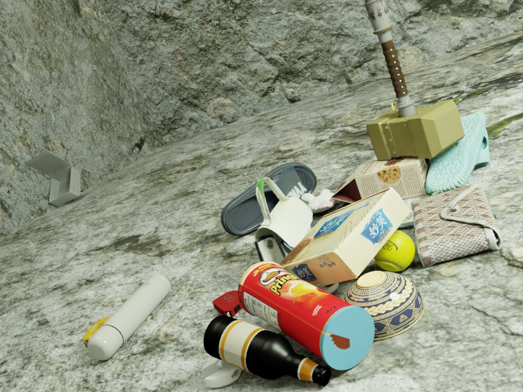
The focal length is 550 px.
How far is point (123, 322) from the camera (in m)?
1.021
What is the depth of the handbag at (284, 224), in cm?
102.8
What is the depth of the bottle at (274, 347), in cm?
72.1
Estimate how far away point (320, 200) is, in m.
1.250
